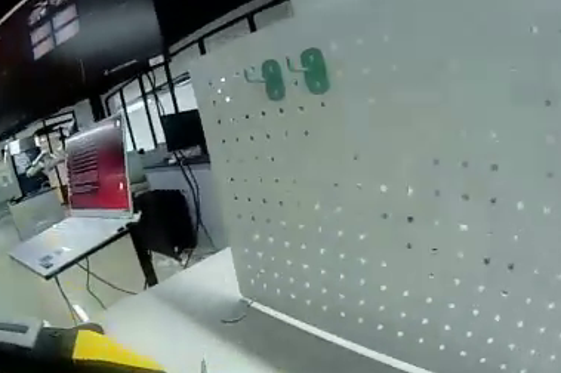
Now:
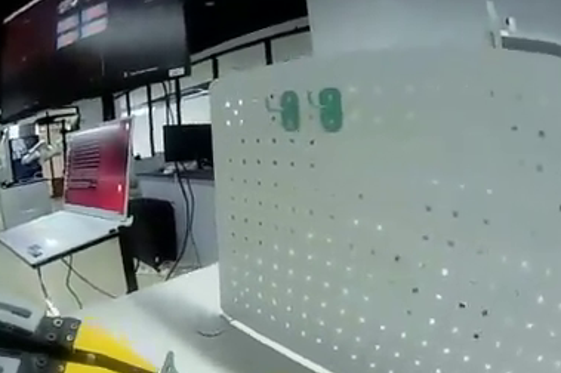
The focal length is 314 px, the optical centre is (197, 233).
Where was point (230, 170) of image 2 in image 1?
[224, 151]
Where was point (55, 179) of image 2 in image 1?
[63, 187]
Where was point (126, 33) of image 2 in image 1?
[99, 32]
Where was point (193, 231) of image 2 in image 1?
[202, 217]
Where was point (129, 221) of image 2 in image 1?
[137, 217]
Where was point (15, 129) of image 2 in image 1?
[15, 144]
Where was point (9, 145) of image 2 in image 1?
[12, 161]
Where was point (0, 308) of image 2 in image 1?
out of view
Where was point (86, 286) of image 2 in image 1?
[106, 287]
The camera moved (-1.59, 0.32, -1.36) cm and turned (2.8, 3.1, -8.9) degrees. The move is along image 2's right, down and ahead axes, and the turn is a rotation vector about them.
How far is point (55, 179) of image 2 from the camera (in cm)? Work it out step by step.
Match in image 1: (63, 187)
Lens distortion: too large to triangulate
Estimated depth ≈ 428.4 cm
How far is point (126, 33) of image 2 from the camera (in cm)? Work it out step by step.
Match in image 1: (99, 32)
Lens distortion: too large to triangulate
Estimated depth ≈ 55.5 cm
